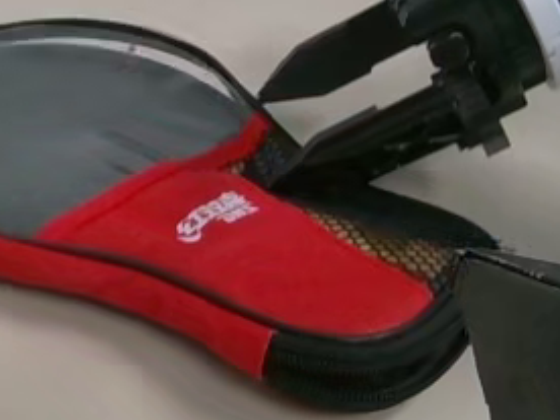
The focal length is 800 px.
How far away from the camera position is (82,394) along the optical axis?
232 millimetres

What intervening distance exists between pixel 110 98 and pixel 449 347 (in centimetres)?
19.7

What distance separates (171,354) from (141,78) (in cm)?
17.8

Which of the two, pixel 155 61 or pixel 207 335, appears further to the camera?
pixel 155 61

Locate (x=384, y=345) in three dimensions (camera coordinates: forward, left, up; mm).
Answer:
(240, -29, -39)

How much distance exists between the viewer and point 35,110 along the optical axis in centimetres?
35.1

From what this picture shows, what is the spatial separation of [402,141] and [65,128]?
5.64 inches

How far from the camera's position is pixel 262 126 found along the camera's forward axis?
14.06 inches

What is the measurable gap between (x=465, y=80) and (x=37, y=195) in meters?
0.161

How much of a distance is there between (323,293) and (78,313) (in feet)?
0.266

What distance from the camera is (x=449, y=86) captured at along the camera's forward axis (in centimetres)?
29.7

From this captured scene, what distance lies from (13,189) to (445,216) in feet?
0.535

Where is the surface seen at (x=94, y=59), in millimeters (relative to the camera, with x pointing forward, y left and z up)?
(399, 94, 77)

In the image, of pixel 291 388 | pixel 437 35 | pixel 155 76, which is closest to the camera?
pixel 291 388

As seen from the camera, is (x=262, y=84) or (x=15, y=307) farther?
(x=262, y=84)

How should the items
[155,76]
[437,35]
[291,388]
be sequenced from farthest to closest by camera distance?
[155,76] → [437,35] → [291,388]

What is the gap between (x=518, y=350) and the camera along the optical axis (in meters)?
0.094

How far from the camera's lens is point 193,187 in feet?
0.967

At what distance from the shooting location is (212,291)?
0.245 m

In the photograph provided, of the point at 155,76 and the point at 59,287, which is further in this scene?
the point at 155,76

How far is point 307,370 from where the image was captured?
230 mm

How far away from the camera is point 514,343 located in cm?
9.5

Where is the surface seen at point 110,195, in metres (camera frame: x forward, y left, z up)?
(0.290, 0.062, 0.005)
